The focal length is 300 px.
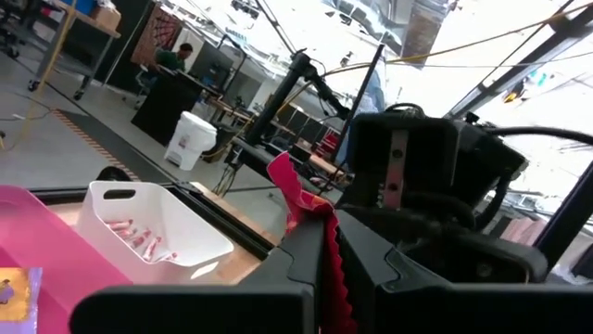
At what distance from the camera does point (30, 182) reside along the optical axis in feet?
6.281

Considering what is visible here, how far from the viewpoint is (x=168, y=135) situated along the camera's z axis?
4.127 m

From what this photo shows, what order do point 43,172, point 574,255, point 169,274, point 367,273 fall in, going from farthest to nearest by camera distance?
point 574,255, point 43,172, point 169,274, point 367,273

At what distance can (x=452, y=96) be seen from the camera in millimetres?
4007

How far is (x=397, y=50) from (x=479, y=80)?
1120 millimetres

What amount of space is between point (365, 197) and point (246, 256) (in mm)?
504

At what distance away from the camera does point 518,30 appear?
3.120 meters

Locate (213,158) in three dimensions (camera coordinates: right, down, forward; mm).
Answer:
(-1247, -170, 4373)

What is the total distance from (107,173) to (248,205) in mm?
3089

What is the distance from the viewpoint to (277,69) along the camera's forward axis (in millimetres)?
4907

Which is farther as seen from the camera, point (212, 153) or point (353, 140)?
point (212, 153)

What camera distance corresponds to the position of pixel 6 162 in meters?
1.963

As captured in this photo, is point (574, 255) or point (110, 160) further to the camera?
point (574, 255)

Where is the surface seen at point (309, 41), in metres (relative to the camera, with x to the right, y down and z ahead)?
(0.155, -2.030, 4.732)

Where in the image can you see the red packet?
(326, 243)

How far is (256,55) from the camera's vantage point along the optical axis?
4.915 m

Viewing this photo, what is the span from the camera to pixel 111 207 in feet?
1.510

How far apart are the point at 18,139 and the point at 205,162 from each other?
2.150m
